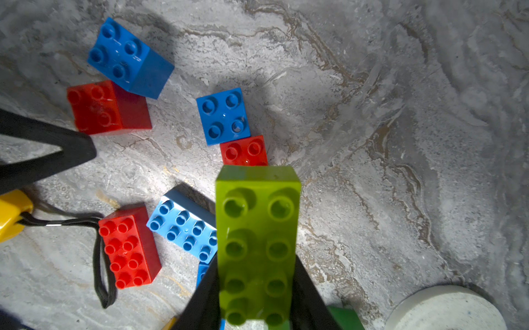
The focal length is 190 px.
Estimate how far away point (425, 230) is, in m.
0.182
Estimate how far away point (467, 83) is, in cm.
16.1
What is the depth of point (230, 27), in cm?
15.4
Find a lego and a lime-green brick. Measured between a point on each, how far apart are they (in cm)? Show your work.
Lego: at (124, 58), depth ≈ 12.2 cm
Lime-green brick: at (258, 191), depth ≈ 6.7 cm
Offset across the image ≈ 11.4 cm
Depth offset = 12.2 - 6.7 = 5.5 cm
Distance = √(offset across the image² + depth offset²) = √(11.4² + 5.5²) = 12.7 cm
